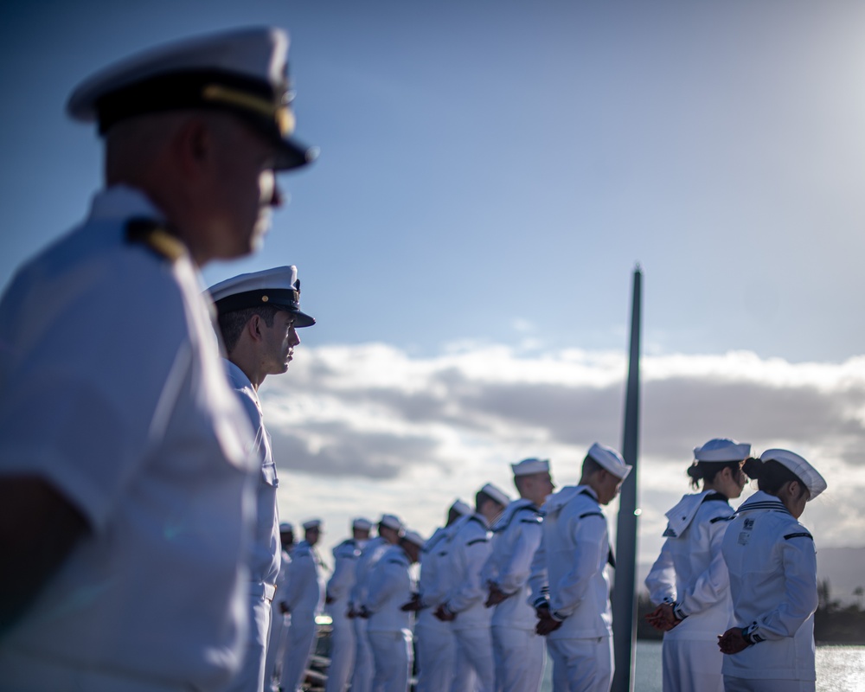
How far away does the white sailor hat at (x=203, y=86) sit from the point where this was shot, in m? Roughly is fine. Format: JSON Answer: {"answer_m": 1.72}
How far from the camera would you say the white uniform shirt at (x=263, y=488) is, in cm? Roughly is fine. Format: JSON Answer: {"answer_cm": 292}
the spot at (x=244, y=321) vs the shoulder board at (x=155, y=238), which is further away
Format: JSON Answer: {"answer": "spot at (x=244, y=321)"}
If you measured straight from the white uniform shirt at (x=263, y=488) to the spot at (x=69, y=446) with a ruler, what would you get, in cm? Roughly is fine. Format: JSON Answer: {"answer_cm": 143}
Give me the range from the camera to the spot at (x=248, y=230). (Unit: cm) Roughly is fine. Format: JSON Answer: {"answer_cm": 174}
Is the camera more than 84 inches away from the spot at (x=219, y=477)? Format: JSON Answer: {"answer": false}
